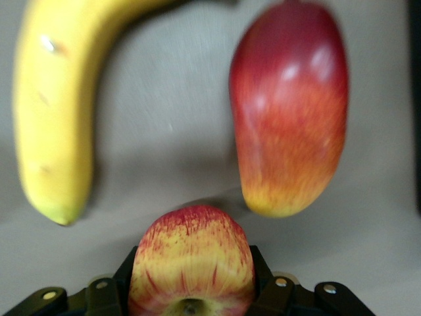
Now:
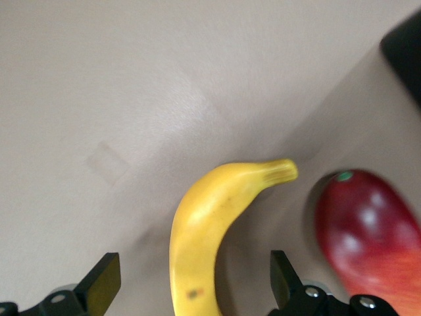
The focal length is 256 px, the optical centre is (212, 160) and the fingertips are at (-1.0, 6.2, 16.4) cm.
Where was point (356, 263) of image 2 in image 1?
[255, 77]
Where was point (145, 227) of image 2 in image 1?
out of view
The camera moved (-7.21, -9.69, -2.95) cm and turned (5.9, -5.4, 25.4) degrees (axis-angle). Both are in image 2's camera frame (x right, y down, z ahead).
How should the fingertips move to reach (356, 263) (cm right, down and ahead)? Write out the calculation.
In image 1: (255, 77)
Lens distortion: small
Without the rotation = (255, 77) rotated by (-5.9, 5.4, -25.4) degrees = (244, 88)
Shift in y = 88 - 263 = -175 px
Pixels from centre = 88 - 160 = -72 px
Depth = (focal length * move down - pixels from centre * move ahead) / shift = (256 * (-9.69) - (-72) * (-2.95)) / (-175) = (-2480.64 - 212.4) / (-175) = -2693.04 / (-175) = 15.4 cm
Right of the camera = (x - centre x) * depth / focal length = (356 - 212) * 15.4 / 256 = 8.7 cm
Down from the camera = (y - centre y) * depth / focal length = (263 - 160) * 15.4 / 256 = 6.2 cm
From the fingertips = (right, down, depth) - fingertips = (8.7, 6.2, 15.4) - (-1.0, 6.2, 16.4) = (9.7, 0.0, -1.0) cm
Would closing now pinch that exact spot? no
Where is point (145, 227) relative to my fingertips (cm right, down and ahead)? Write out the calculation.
In image 1: out of view, so can't triangulate
Estimated depth ≈ 20.1 cm
Right of the camera = (x - centre x) * depth / focal length = (145 - 212) * 20.1 / 256 = -5.3 cm
Down from the camera = (y - centre y) * depth / focal length = (227 - 160) * 20.1 / 256 = 5.3 cm
From the fingertips = (right, down, depth) - fingertips = (-5.3, 5.3, 20.1) - (-1.0, 6.2, 16.4) = (-4.3, -0.9, 3.7) cm
Would closing now pinch that exact spot? no
